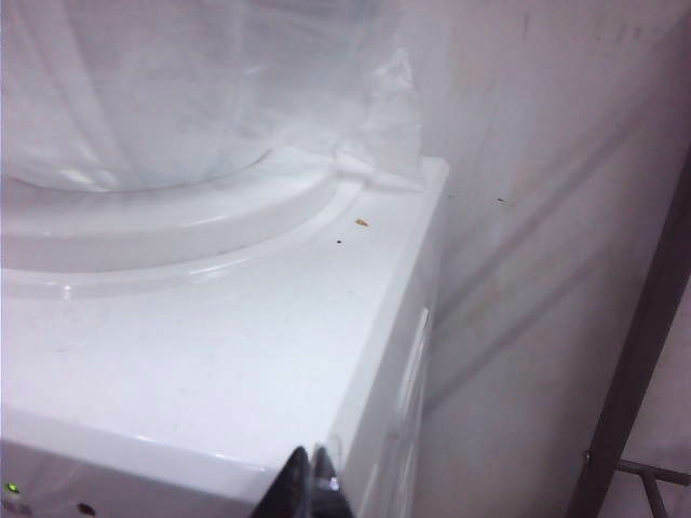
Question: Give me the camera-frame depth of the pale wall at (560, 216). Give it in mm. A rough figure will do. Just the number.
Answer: 364

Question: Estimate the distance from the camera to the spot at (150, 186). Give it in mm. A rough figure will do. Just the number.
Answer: 201

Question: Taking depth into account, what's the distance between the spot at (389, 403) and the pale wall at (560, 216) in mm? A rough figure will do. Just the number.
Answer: 235

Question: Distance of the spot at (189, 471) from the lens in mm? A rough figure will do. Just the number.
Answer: 118

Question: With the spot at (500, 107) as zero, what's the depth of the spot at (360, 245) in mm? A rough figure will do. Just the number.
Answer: -128

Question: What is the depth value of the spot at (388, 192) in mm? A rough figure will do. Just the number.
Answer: 266

